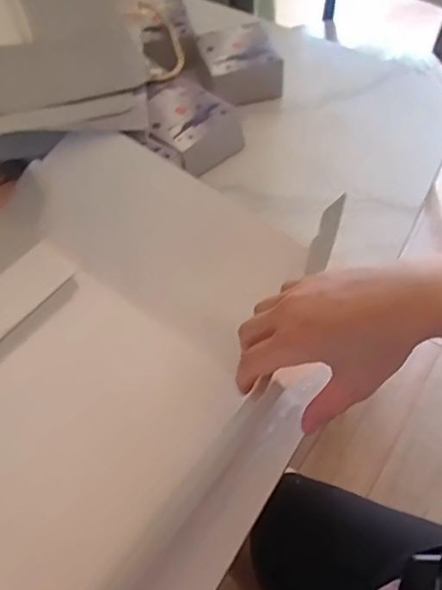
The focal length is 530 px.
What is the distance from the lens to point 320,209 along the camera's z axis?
1.713 feet

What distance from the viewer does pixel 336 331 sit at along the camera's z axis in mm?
320

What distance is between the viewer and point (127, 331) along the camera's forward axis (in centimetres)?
44.9

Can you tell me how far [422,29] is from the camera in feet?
3.77

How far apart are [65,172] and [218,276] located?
7.42 inches

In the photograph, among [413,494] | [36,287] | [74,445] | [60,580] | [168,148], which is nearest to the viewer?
[60,580]

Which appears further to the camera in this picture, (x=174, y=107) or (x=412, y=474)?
(x=412, y=474)

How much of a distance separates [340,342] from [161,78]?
0.38 metres

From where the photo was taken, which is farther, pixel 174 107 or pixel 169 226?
pixel 174 107

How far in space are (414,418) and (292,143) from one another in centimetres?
74.9

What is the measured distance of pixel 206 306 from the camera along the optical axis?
44.3 centimetres

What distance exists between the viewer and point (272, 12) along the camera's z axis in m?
1.56

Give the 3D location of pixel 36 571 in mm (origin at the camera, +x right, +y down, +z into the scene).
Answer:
(-124, 185, 356)

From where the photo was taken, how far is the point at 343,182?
1.761 ft

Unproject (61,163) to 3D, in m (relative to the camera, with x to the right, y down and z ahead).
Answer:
(-0.154, -0.127, 0.508)

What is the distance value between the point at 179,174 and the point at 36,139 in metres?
0.15

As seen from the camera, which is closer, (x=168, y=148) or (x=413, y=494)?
(x=168, y=148)

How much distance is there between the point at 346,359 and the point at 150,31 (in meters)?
0.51

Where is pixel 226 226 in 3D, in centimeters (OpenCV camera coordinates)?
(0.5, -6.0, 46.3)

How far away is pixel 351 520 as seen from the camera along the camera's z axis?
61.3cm

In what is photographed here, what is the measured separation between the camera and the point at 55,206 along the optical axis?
498mm

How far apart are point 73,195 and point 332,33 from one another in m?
1.02

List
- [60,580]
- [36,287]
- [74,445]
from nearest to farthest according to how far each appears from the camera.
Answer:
[60,580]
[74,445]
[36,287]
